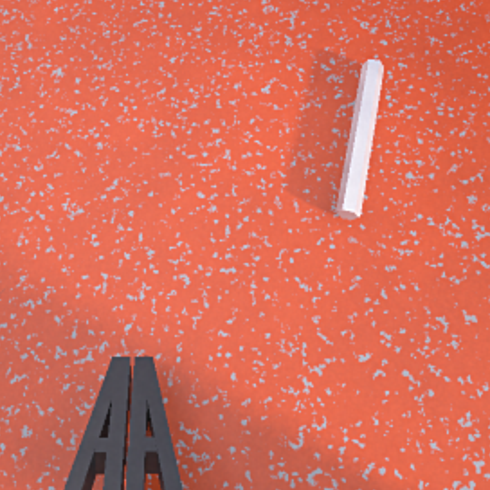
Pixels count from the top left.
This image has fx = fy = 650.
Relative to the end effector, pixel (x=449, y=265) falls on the right.
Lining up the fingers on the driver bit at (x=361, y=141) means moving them 65 mm to the right and 38 mm up.
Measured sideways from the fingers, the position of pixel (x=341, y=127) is 62 mm to the right.
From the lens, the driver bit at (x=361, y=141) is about 187 mm away.
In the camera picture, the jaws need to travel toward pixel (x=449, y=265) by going up.
